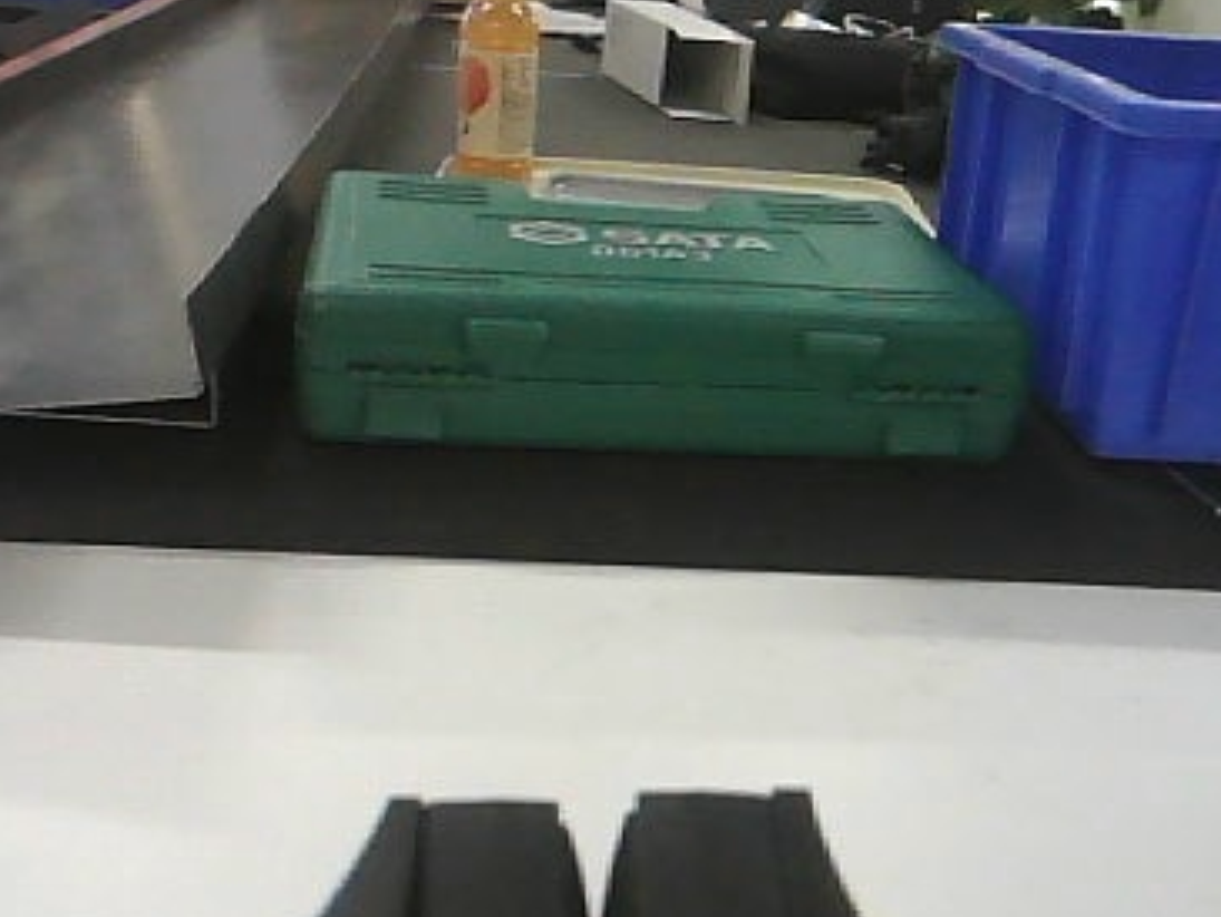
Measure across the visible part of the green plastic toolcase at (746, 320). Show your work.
Actual size: about 33.2 cm
Endpoints: (303, 304), (1021, 330)
Size in the image = sqrt((1021 - 303)^2 + (330 - 304)^2) = 718 px
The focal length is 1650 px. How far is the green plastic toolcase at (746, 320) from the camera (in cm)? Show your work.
Distance from the camera = focal length * actual size / size in the image = 1650 * 33.2 / 718 = 76.3 cm
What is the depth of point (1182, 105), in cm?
73.1
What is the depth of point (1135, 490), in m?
0.798
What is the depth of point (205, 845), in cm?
52.6
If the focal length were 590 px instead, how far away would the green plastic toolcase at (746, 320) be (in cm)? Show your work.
Distance from the camera = focal length * actual size / size in the image = 590 * 33.2 / 718 = 27.3 cm
